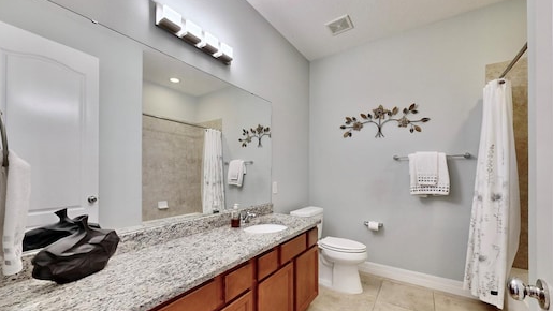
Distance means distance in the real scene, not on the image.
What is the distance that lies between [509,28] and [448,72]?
0.50 m

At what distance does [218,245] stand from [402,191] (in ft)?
6.73

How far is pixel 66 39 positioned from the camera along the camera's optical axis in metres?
1.06

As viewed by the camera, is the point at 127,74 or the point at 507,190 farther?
the point at 507,190

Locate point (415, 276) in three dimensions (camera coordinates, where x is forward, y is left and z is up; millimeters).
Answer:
(2342, -1421, -1255)

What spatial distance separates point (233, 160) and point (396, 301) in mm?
1927

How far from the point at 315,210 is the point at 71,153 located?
2.19 metres

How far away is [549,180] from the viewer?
1.76ft

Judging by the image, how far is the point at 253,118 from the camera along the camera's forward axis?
2192mm

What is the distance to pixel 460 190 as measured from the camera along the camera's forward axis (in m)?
2.23

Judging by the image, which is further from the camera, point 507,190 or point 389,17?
point 389,17

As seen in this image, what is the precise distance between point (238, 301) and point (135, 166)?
35.6 inches

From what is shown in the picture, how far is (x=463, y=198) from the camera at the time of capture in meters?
2.21

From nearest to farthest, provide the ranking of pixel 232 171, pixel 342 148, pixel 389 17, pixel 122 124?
pixel 122 124
pixel 232 171
pixel 389 17
pixel 342 148

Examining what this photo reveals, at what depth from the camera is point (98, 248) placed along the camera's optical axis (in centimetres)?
89

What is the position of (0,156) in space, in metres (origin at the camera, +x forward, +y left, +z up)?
(0.52, 0.64, 0.00)

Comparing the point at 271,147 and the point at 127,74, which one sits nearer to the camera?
the point at 127,74

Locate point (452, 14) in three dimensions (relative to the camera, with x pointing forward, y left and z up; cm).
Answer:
(233, -166, 132)

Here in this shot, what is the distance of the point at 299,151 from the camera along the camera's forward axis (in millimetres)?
2833

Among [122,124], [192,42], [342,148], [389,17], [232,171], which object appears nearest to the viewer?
[122,124]

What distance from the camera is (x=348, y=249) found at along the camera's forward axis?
6.88ft

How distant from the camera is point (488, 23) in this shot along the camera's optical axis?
221 centimetres

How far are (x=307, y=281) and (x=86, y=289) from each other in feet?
4.67
